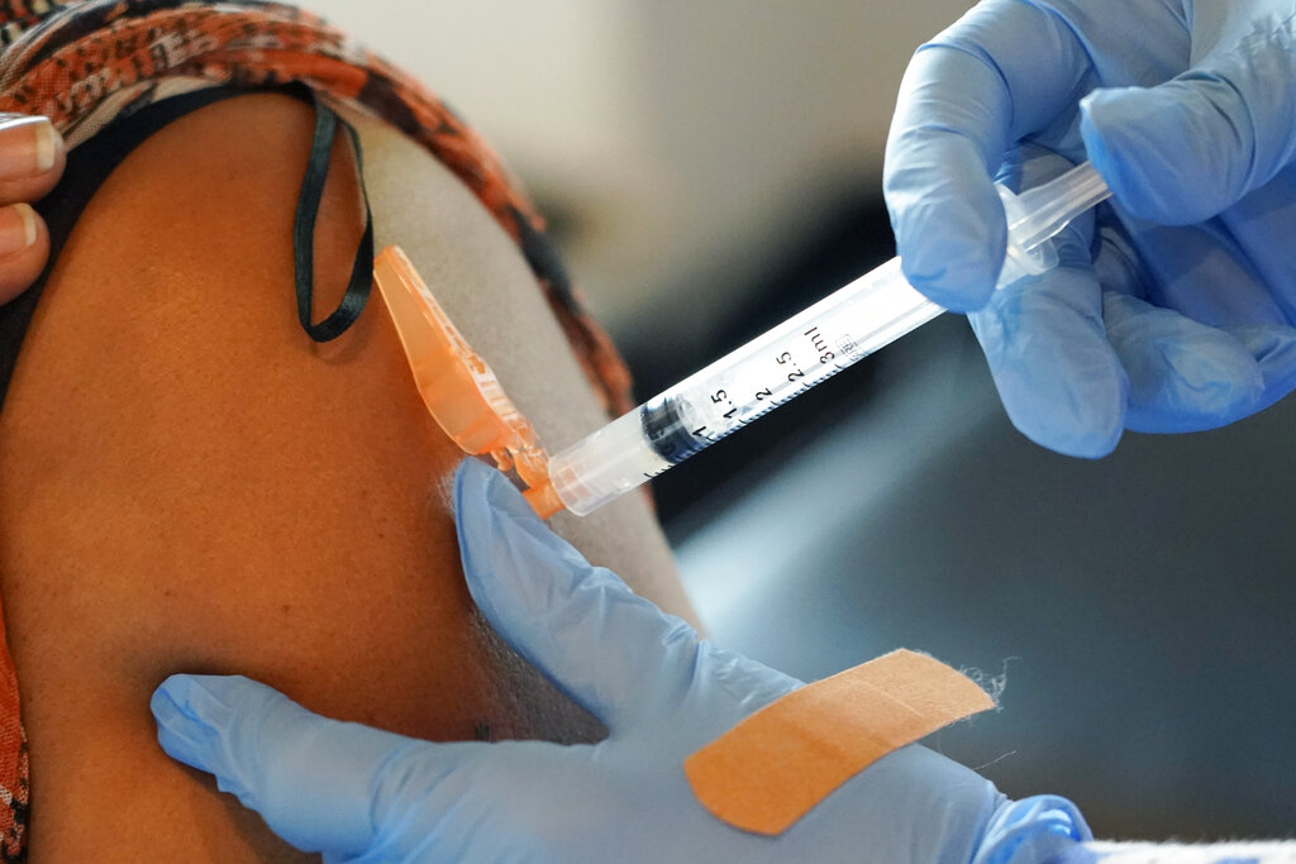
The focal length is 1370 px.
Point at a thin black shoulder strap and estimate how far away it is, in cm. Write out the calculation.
Location: (309, 232)
Opposite edges: (314, 92), (332, 338)
Size in pixels = sqrt((332 - 314)**2 + (338 - 92)**2) = 247 px
Physical size ~ 6.0 cm
Depth = focal length * physical size / size in pixels = 1370 * 6.0 / 247 = 33.3 cm
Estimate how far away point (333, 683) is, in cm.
30.5
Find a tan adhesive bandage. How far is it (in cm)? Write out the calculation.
Location: (824, 738)
Opposite edges: (697, 800), (962, 676)
Size in pixels = sqrt((962 - 697)**2 + (800 - 676)**2) = 293 px
Physical size ~ 6.3 cm
Depth = focal length * physical size / size in pixels = 1370 * 6.3 / 293 = 29.5 cm
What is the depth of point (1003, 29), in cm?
34.7
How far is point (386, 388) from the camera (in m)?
0.334
